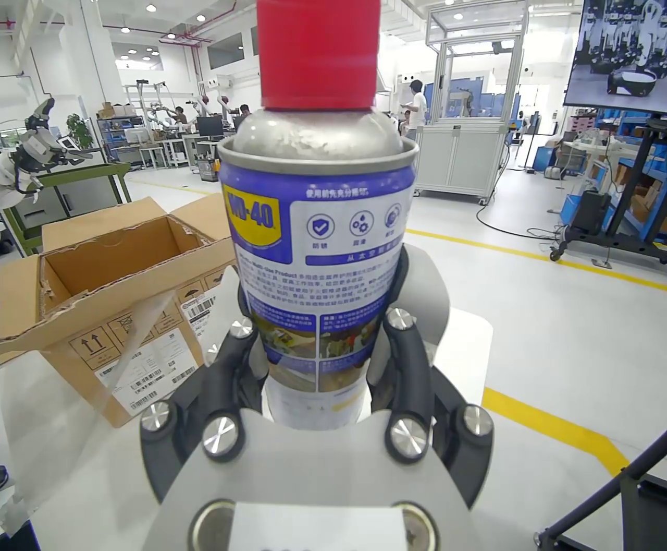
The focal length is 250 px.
Please report the distance between the lens and the spray can @ column 319, row 250. Report lengths in cm. roughly 6.8 cm
Say how much deeper the point at column 206, row 128 sits than the point at column 241, row 418. Report lengths in cm. roughly 469.0 cm
what depth is the point at column 326, row 193 at
Report lengths in cm. roughly 6.1 cm
What's the depth to the point at column 250, row 179? Report lengths in cm. roughly 6.4 cm
Roughly how far is the point at column 520, row 239 from the point at column 206, row 128 in the actual scene? Report lengths in cm. roughly 538.2 cm
Judging from the image, how far is the point at column 242, row 25 from the spray can @ column 319, row 250? Report lengths in cm. roughly 798.5 cm
The point at column 520, row 239 or the point at column 563, row 415, which one's closer? the point at column 563, row 415
